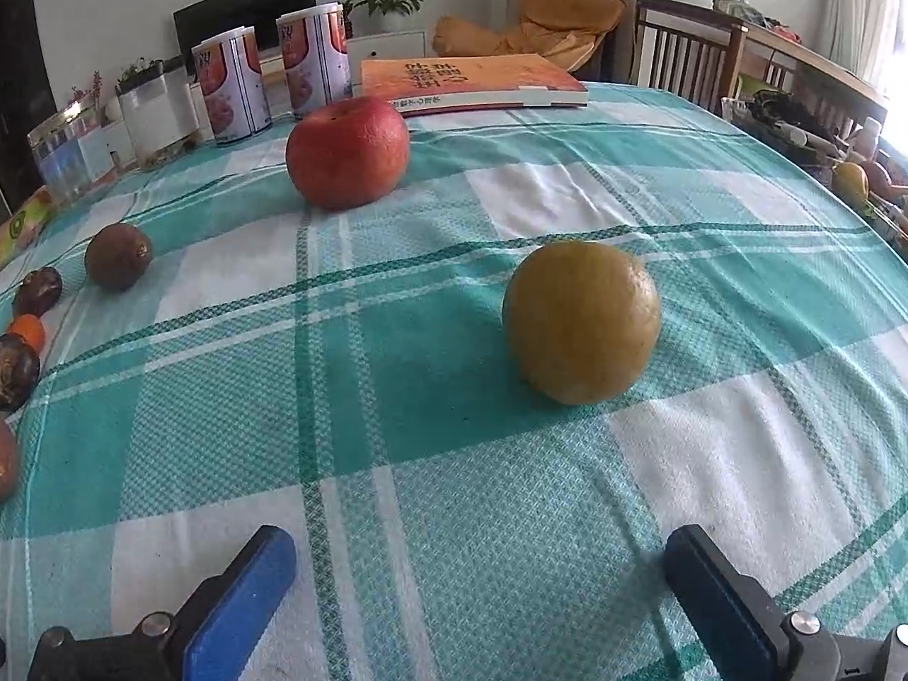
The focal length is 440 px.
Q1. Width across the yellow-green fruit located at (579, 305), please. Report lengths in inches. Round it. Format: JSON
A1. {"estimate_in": 2}

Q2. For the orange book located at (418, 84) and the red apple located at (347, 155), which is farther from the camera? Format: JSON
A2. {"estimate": "orange book"}

